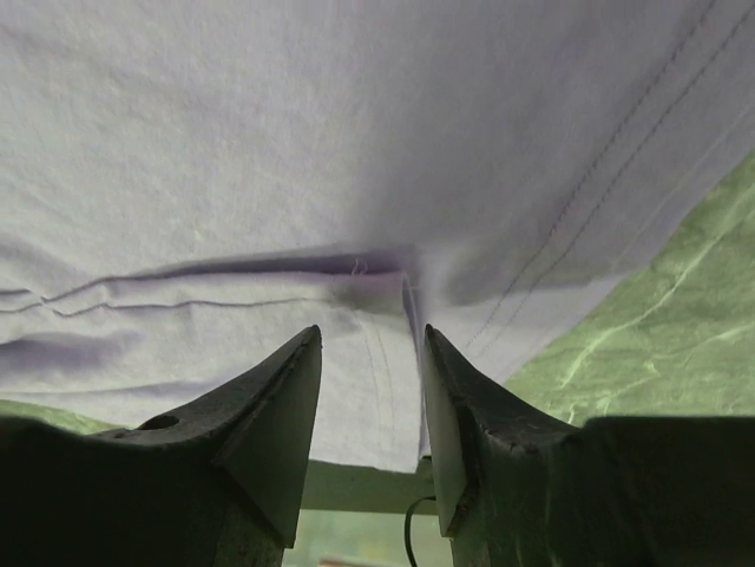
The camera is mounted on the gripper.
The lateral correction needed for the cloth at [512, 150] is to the right.
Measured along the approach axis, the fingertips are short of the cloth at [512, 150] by 0.6 in.
